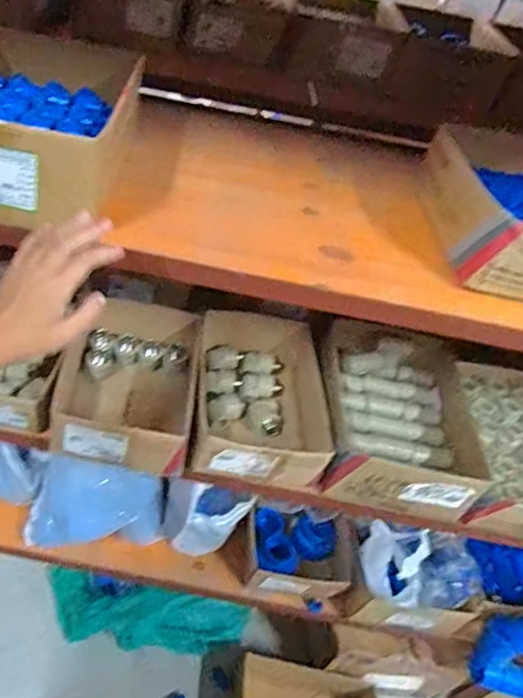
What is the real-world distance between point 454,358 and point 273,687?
84.0 cm

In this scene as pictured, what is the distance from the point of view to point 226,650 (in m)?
1.382

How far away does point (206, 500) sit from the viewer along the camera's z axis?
1.098 meters

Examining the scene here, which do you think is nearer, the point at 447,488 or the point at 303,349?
the point at 447,488

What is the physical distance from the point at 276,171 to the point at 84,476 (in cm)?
64.9

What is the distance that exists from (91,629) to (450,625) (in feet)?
2.505

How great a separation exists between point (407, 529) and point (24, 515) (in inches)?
29.90

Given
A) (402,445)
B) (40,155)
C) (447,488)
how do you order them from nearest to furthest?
(40,155)
(447,488)
(402,445)

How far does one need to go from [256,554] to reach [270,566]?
1.32 inches

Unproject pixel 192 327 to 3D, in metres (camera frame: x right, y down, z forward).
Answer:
(-0.129, -0.042, 0.999)

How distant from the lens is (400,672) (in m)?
1.372

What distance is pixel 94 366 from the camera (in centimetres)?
92.1

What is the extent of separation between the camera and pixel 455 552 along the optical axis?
3.863 feet

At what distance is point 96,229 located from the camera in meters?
0.476

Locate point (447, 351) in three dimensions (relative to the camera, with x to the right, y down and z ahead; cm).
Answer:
(32.3, -0.3, 108.6)

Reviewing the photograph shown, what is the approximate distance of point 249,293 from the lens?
25.34 inches

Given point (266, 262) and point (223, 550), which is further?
point (223, 550)

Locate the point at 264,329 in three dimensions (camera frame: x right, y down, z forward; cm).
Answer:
(-0.2, -4.0, 105.0)

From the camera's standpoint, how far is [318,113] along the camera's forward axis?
1.028 meters

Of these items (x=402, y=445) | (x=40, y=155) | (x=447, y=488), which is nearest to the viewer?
(x=40, y=155)

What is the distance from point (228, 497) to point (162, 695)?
55.0 centimetres

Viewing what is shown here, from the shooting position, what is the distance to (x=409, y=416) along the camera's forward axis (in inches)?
40.33
